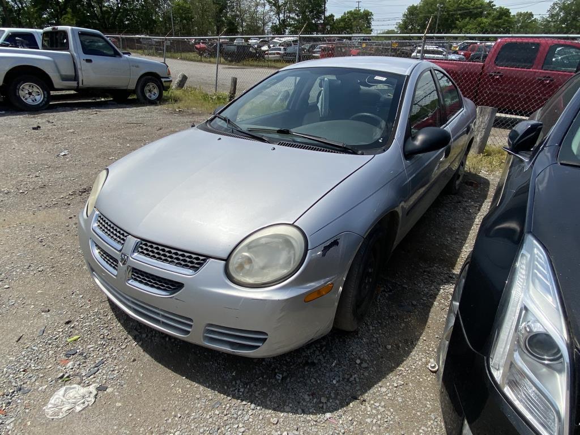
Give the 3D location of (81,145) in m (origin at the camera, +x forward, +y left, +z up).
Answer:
(6.04, 3.31, 1.15)

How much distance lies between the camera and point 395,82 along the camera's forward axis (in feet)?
9.71

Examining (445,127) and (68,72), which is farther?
(68,72)

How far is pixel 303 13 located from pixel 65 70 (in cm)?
5883

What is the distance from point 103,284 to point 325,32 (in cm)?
6346

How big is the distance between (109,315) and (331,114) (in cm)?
212

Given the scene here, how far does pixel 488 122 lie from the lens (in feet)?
20.1

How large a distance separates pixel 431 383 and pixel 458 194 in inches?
127

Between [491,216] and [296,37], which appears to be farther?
[296,37]

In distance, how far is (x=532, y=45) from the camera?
7820 mm

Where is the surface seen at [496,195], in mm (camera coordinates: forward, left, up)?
(2410, -1313, 142)

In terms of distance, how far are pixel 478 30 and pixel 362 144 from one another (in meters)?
81.5

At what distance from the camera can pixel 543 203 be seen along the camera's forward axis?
5.53 feet

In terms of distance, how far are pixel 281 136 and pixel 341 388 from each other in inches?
66.7

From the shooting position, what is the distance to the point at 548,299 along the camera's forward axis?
129cm

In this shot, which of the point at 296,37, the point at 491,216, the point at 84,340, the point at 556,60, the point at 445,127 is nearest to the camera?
the point at 491,216

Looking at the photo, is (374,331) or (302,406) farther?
(374,331)

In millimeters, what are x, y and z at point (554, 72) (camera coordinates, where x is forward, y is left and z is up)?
(7535, -5252, 2888)

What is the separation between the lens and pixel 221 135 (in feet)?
9.41

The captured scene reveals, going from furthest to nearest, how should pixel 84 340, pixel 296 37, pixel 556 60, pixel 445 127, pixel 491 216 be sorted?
pixel 296 37 → pixel 556 60 → pixel 445 127 → pixel 84 340 → pixel 491 216

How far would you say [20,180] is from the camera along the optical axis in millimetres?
4539

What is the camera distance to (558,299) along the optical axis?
49.9 inches

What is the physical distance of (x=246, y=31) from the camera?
50.1 m
